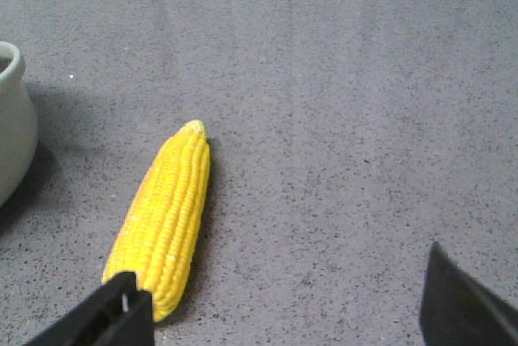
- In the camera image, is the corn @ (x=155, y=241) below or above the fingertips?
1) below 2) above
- 2
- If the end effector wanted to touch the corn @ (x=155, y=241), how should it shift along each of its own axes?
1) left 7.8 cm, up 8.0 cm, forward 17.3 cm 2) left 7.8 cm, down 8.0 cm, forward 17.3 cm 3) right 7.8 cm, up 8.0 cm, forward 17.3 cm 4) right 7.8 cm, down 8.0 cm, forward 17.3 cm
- 2
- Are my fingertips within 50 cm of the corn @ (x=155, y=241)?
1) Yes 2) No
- 1
